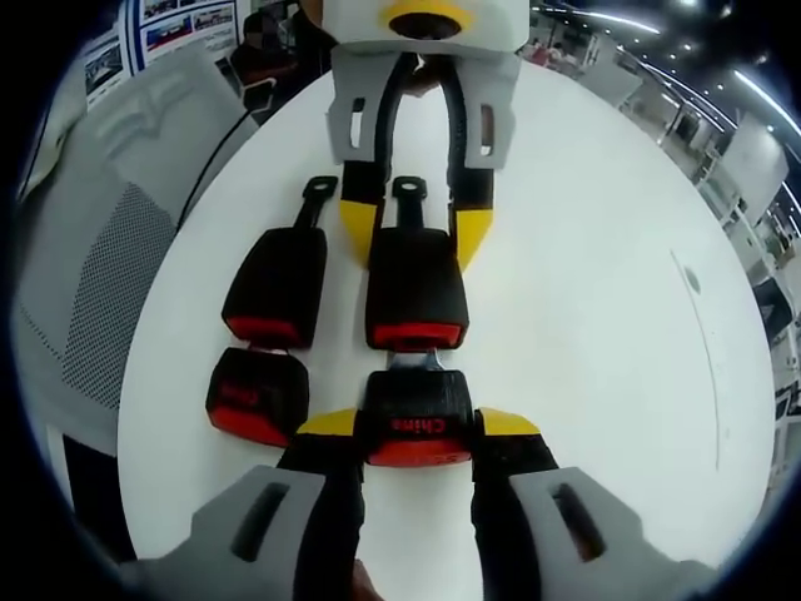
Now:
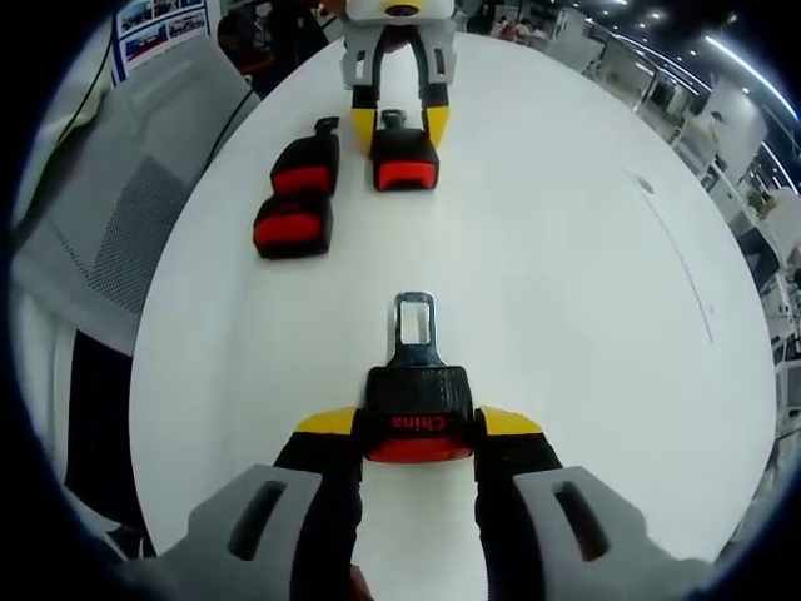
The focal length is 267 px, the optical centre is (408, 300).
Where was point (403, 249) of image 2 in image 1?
hidden
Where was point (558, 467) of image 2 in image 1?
on the gripper
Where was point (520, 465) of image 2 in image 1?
on the gripper
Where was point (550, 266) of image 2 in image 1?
[582, 450]
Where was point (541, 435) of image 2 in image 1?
on the gripper
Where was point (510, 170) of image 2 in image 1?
[561, 287]
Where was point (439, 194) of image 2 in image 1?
[465, 344]
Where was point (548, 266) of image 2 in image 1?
[580, 451]
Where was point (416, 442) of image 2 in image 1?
moved
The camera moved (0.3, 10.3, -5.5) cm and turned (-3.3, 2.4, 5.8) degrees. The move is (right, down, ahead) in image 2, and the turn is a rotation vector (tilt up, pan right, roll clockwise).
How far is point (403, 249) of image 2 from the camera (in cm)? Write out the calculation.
Same point in image 1: hidden, so can't triangulate
Estimated depth ≈ 18.2 cm
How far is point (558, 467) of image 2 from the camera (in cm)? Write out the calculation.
Same point in image 1: it moves with the camera, so can't triangulate
Estimated depth ≈ 6.1 cm
